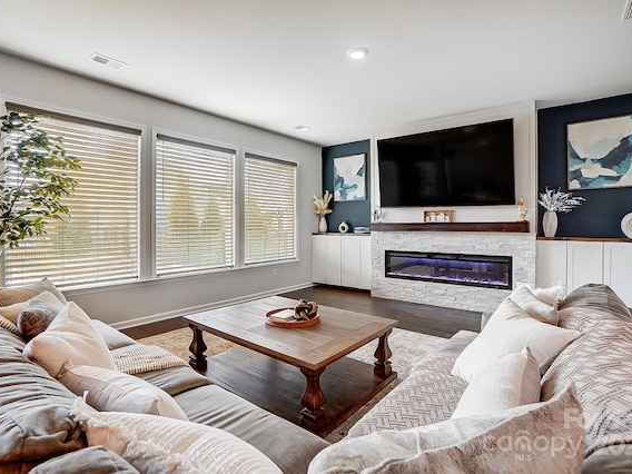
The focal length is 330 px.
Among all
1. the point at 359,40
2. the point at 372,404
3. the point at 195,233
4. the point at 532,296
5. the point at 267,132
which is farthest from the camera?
the point at 267,132

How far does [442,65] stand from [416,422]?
3114 millimetres

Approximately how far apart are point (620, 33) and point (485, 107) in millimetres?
1700

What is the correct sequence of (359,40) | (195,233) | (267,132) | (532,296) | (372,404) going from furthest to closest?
(267,132)
(195,233)
(359,40)
(372,404)
(532,296)

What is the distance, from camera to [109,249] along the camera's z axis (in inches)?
145

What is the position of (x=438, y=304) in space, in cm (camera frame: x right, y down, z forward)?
(180, 99, 472)

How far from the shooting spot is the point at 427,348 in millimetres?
3061

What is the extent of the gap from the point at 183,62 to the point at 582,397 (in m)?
3.63

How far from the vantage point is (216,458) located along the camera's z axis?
636mm

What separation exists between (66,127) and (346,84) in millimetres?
2939

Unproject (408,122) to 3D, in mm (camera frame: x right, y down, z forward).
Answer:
(1428, -1745, 4956)

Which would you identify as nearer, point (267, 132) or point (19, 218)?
point (19, 218)

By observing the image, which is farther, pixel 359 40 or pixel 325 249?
pixel 325 249

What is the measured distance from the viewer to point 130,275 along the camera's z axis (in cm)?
385

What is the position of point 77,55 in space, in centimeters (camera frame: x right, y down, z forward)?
(-215, -164, 299)

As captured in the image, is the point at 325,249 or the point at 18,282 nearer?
the point at 18,282

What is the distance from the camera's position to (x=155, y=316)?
4027 millimetres

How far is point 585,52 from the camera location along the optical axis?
2.85m

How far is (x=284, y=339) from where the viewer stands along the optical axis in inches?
84.9

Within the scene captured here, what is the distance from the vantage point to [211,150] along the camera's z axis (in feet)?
15.1

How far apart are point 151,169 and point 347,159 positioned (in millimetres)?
3445

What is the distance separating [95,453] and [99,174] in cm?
376

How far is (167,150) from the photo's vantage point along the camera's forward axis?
4139mm
